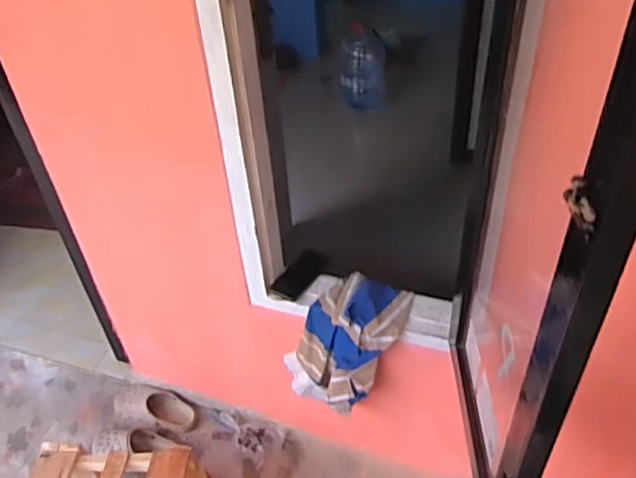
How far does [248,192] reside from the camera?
3.890ft

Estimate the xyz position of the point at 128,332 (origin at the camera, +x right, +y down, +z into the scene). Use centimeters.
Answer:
(-55.5, 27.3, 171.7)

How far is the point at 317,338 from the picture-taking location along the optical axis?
1351 millimetres

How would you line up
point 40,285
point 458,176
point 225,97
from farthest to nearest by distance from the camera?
1. point 40,285
2. point 458,176
3. point 225,97

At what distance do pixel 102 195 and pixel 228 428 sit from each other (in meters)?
0.792

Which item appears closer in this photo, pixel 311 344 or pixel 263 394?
pixel 311 344

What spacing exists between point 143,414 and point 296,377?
60.5cm

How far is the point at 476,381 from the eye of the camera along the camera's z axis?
1.018 m

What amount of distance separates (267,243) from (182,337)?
0.556 meters

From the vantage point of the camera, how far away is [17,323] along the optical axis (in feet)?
7.166

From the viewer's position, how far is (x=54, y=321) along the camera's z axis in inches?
85.91

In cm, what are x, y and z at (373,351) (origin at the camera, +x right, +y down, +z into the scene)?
(12.2, 24.6, 128.8)

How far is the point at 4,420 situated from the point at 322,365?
1.125 meters

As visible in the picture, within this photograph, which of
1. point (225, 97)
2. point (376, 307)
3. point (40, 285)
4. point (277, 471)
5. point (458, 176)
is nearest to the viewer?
point (225, 97)

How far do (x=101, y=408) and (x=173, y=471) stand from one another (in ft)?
2.624

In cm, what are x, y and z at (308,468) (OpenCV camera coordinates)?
(-2.6, 64.5, 164.9)

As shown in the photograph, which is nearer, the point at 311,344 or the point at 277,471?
the point at 311,344

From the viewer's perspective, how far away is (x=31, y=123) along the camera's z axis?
1.280m

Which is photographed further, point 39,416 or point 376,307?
point 39,416

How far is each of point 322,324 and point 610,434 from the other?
674 mm

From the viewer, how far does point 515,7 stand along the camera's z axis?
735mm

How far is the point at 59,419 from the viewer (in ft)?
5.974

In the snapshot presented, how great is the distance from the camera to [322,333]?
1344 millimetres
